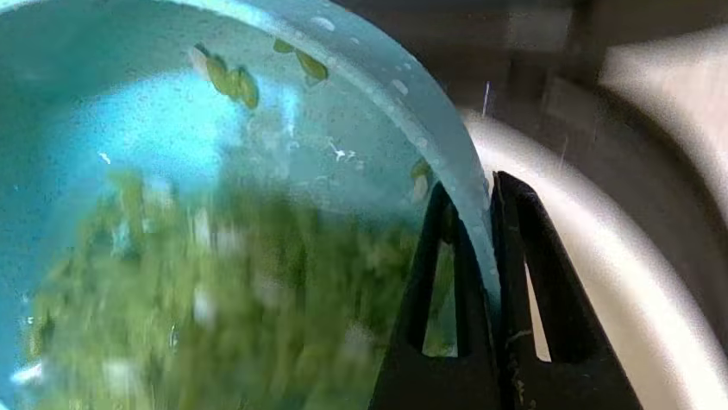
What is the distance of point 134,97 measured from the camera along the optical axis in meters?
0.160

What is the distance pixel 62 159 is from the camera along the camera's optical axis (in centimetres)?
16.6

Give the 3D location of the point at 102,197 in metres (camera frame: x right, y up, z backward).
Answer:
(-0.076, 0.002, -0.174)

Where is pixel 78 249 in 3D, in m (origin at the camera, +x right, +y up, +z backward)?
(-0.082, -0.013, -0.172)

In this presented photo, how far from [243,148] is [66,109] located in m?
0.046

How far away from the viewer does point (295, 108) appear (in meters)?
0.153

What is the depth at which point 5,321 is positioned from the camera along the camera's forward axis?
6.50 inches

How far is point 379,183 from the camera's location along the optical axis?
154mm

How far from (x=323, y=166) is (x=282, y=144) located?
0.52 inches

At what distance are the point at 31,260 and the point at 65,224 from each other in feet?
0.043

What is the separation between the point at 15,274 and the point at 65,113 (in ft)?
0.158

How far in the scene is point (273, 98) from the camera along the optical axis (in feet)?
0.506

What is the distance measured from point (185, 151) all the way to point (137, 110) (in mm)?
16

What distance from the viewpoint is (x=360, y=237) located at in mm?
157

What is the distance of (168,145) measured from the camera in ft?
0.554

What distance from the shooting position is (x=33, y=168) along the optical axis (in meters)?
0.163

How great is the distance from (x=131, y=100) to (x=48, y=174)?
0.032 meters

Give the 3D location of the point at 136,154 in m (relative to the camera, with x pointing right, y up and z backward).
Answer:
(-0.065, 0.014, -0.171)
